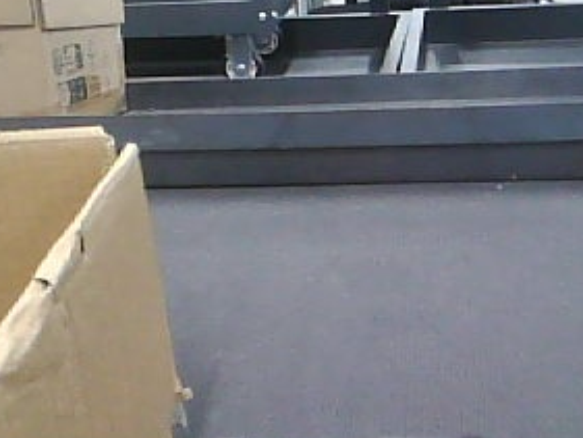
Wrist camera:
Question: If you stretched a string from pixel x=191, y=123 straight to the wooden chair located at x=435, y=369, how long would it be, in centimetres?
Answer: I can't spot any wooden chair.

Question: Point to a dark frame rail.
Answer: x=548, y=113

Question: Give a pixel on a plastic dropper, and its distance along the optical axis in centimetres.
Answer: I can't see the plastic dropper here.

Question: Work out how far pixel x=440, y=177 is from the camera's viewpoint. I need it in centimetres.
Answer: 97.2 cm

